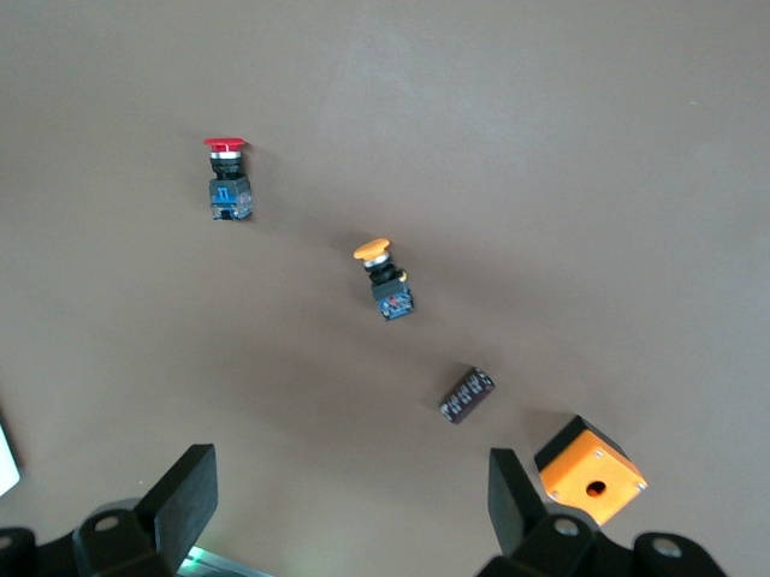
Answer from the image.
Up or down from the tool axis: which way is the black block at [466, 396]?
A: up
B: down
B

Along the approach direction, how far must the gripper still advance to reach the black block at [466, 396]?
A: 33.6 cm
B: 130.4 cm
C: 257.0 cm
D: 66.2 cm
A

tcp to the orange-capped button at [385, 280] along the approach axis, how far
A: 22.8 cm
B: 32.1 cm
B

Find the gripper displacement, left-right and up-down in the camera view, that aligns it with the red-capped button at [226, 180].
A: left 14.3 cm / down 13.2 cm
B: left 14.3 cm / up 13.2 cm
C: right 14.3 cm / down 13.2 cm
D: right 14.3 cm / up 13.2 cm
B

